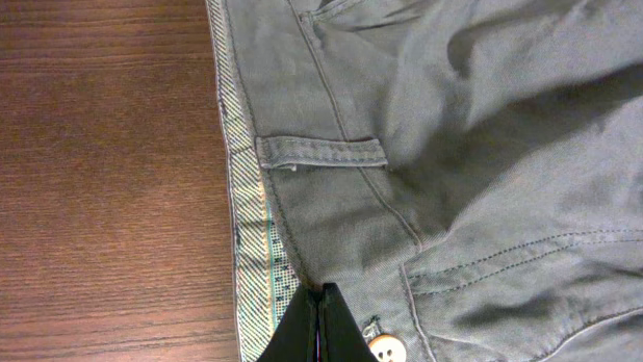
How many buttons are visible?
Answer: One button.
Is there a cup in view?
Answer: No, there is no cup in view.
Let me know the depth of the point near [456, 148].
Answer: 19.8 centimeters.
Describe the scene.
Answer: A grey piece of clothing with visible stitching lies rumpled and folded on a brown wood-grain surface. Black gripper tips reach in from the bottom edge and meet the fabric. A pale round button shows near the bottom.
